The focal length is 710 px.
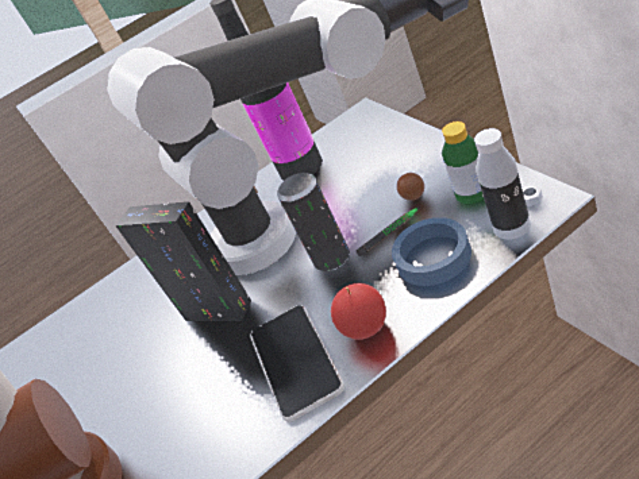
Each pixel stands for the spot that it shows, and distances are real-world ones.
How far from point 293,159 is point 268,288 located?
0.24 metres

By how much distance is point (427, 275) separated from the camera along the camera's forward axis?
2.812ft

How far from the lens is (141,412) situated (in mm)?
895

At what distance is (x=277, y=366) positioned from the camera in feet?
2.80

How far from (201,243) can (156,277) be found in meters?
0.10

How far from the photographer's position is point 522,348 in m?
1.85

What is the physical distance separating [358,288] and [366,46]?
0.36 meters

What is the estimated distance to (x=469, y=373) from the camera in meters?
1.86

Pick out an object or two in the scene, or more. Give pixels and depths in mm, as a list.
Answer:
- bottle (273, 111): 1066 mm
- box (185, 262): 893 mm

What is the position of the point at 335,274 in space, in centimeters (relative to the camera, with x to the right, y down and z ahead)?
(2.2, 4.6, 94.8)

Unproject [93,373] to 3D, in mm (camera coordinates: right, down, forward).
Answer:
(-303, 180, 984)

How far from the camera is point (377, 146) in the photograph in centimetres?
113.7

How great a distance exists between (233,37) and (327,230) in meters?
0.32

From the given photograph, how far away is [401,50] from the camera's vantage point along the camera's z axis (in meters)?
2.78

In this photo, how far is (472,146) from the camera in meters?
0.91
